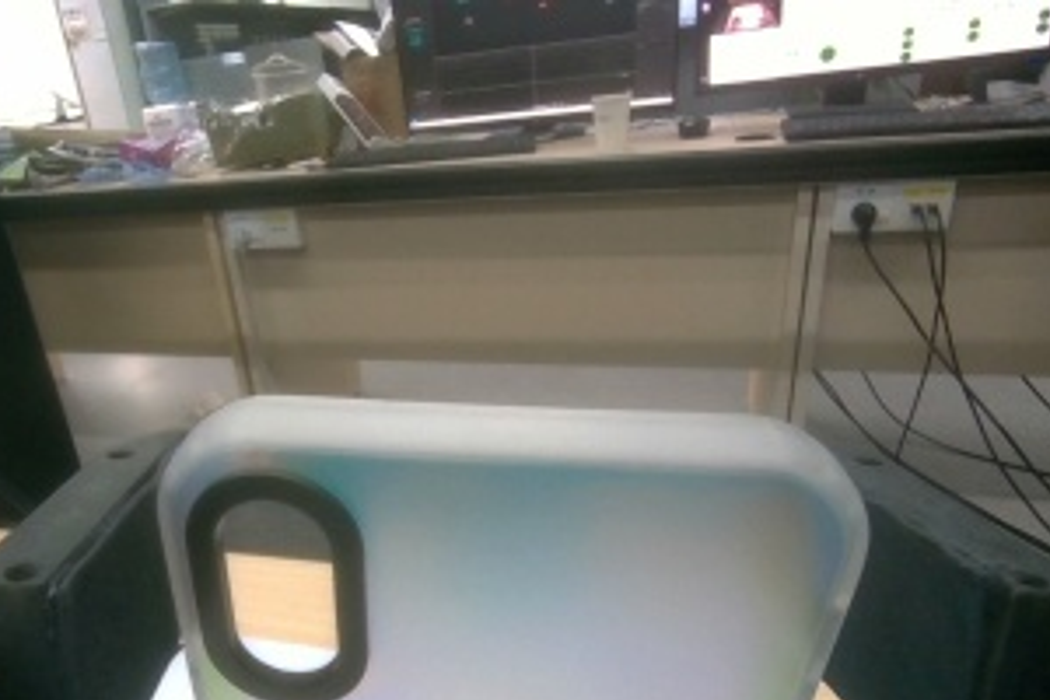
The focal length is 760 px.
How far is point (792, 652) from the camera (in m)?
0.08
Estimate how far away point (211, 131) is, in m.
1.68
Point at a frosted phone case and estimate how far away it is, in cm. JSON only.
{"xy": [596, 579], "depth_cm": 7.5}
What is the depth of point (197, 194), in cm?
146.6
